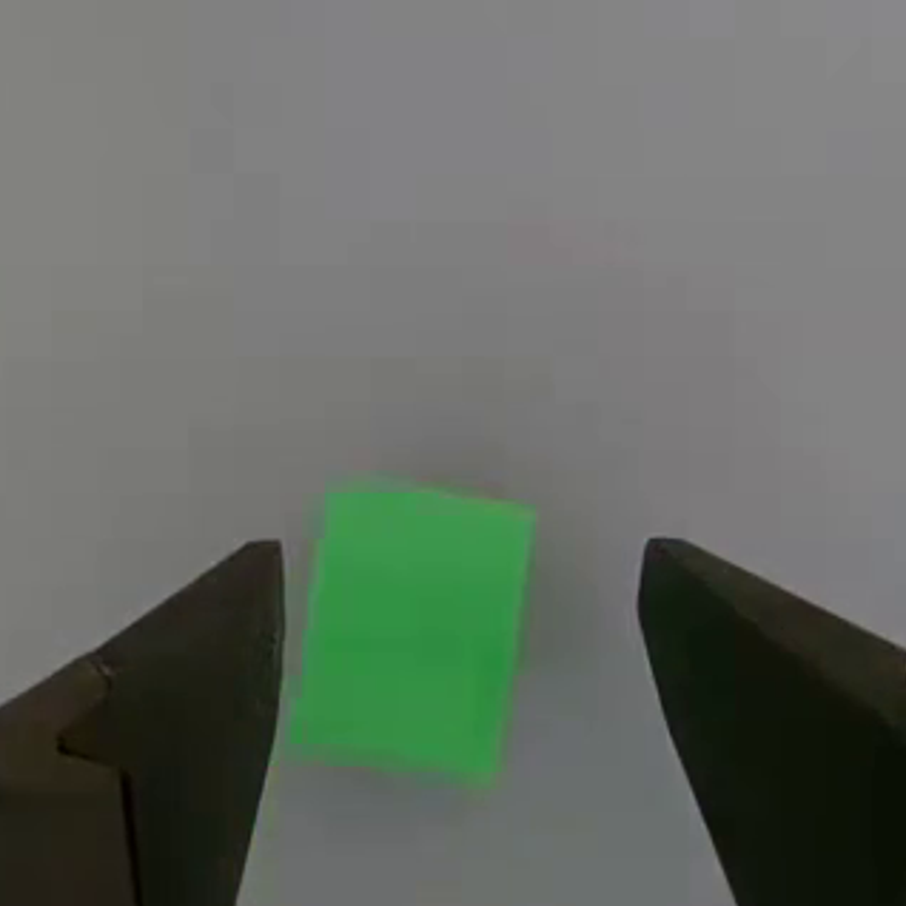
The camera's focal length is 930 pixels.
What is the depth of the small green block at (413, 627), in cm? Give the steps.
True span ~ 3.4 cm
Opposite edges: (392, 766), (435, 487)
Span in the image = sqrt((435 - 392)**2 + (766 - 487)**2) = 282 px
Depth = focal length * true span / span in the image = 930 * 3.4 / 282 = 11.2 cm
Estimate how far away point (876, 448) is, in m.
0.14
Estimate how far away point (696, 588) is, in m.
0.09
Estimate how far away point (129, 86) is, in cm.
14.8
